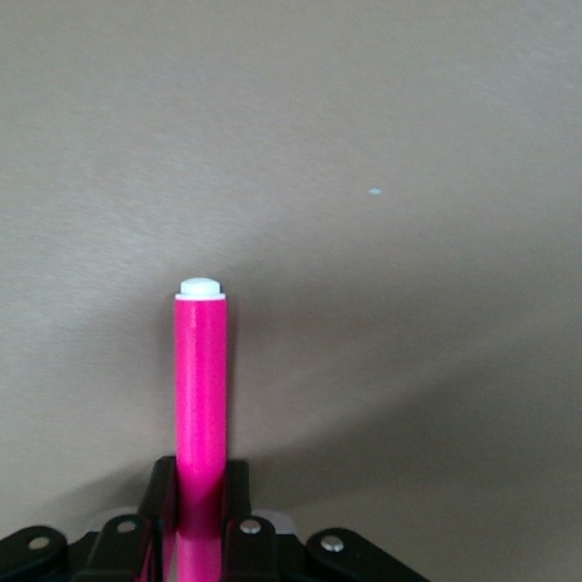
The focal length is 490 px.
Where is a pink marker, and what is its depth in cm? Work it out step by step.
Location: (199, 302)
Opposite edges: (177, 440), (225, 440)
Size in the image = 225 − 177 = 48 px
True size ≈ 1.4 cm
Distance = focal length × true size ÷ size in the image = 490 × 1.4 ÷ 48 = 14.3 cm
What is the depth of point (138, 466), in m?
0.16
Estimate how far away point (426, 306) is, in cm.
15.1
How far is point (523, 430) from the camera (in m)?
0.15
